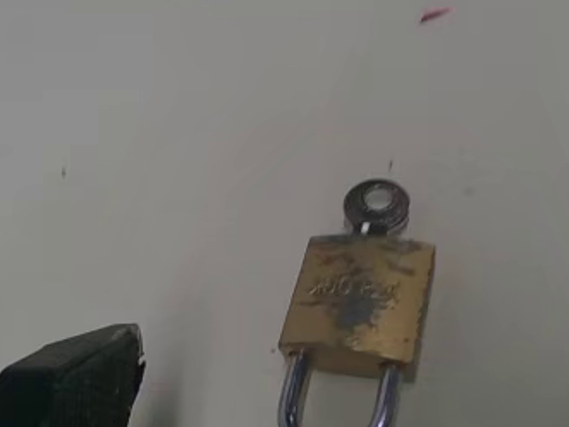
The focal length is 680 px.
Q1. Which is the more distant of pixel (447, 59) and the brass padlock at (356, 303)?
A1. pixel (447, 59)

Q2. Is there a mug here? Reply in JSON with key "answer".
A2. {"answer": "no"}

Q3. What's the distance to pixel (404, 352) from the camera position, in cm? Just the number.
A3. 10.5

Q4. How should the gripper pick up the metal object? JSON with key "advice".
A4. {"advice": "Grip the solid body firmly by its opposite sides, and avoid pulling on or bending the key."}

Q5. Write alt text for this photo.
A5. A worn brass padlock with a key in it lies on a pale surface, with a dark gripper finger at the lower left.

